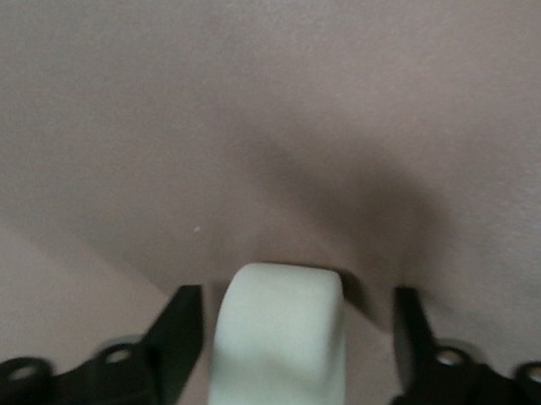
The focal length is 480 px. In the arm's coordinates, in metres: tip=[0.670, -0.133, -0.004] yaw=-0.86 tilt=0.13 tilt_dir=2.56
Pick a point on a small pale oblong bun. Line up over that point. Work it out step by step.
Small pale oblong bun: pixel (276, 352)
Going straight down, the gripper lands at: (296, 327)
Gap right in the image ≈ 0.004 m
Gap up in the image ≈ 0.017 m (measured parallel to the ground, though from here the point appears below the landing spot)
Image right, in the arm's axes = (cos(yaw), sin(yaw)) = (cos(-0.86), sin(-0.86)) = (0.652, -0.758)
Image up, in the arm's axes = (-sin(yaw), cos(yaw)) = (0.758, 0.652)
Move = gap right × image right + gap up × image up = 0.004 × (0.652, -0.758) + 0.017 × (0.758, 0.652) = (0.015, 0.008) m
Target = tip + move = (0.670, -0.133) + (0.015, 0.008) = (0.685, -0.125) m
Distance to move = √(0.015² + 0.008²) = 0.017 m
Already lined up (within 0.02 m)? 0.017 < 0.02, so yes
